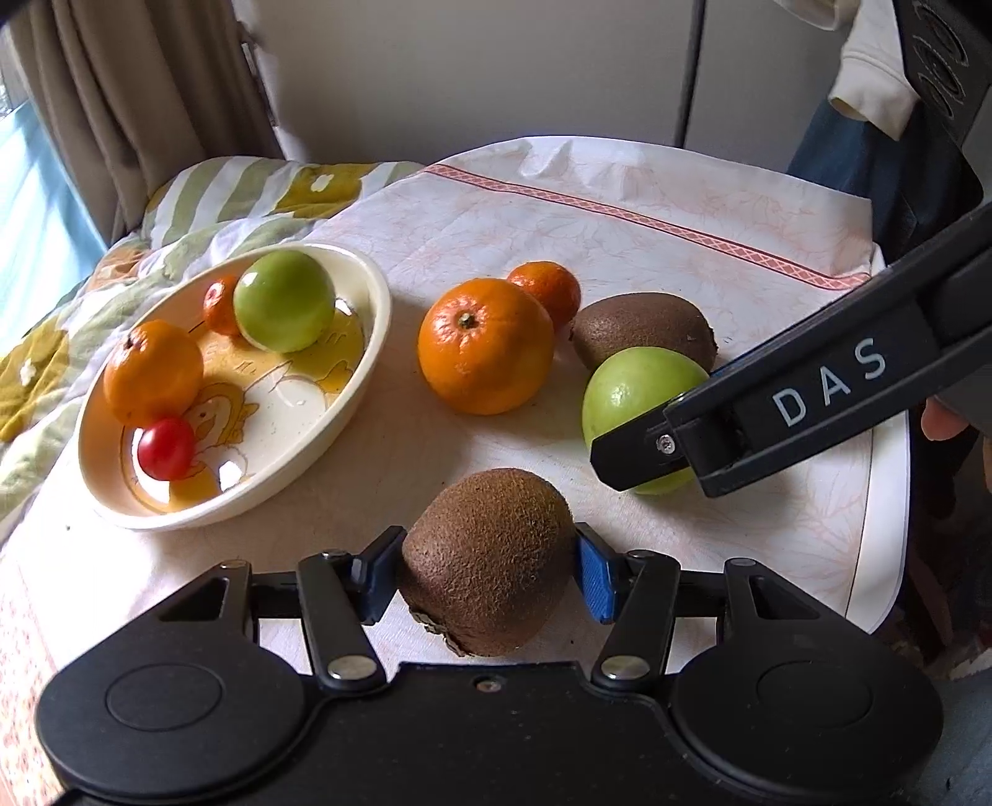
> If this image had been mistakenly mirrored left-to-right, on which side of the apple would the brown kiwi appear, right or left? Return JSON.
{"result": "right"}
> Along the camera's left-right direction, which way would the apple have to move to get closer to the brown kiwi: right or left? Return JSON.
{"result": "left"}
